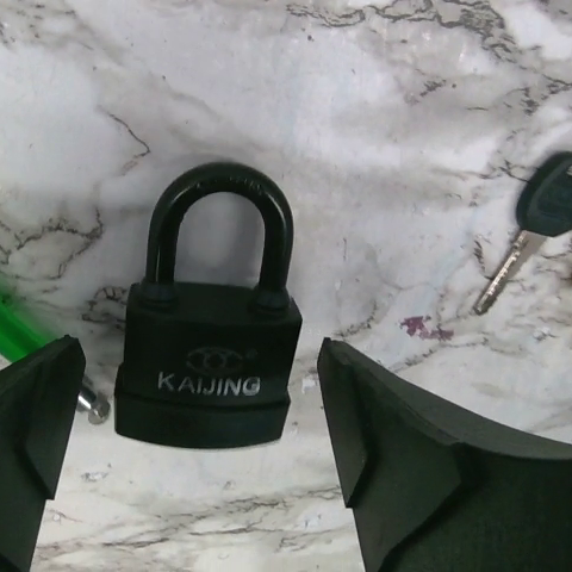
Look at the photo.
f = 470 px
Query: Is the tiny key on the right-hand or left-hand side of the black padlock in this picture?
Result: Right
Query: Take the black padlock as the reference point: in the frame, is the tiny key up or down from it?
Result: Up
